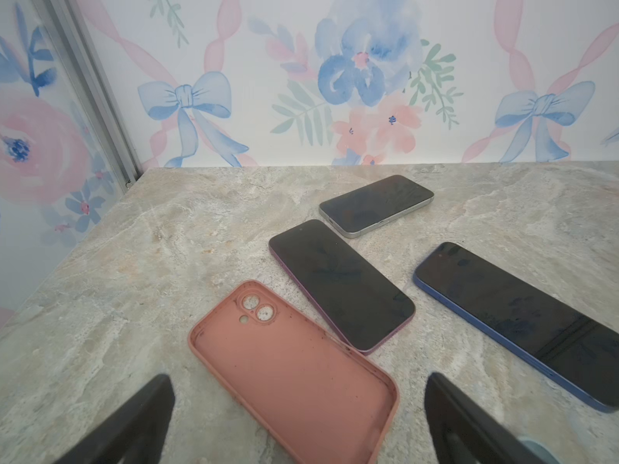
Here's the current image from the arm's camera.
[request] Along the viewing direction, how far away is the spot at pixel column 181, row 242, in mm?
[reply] 296 millimeters
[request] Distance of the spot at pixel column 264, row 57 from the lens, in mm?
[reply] 381 millimeters
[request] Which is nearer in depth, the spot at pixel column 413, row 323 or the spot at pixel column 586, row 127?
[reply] The spot at pixel column 413, row 323
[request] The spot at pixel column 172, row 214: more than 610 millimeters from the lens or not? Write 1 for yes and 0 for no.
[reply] 0
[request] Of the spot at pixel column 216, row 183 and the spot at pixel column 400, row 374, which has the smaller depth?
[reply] The spot at pixel column 400, row 374
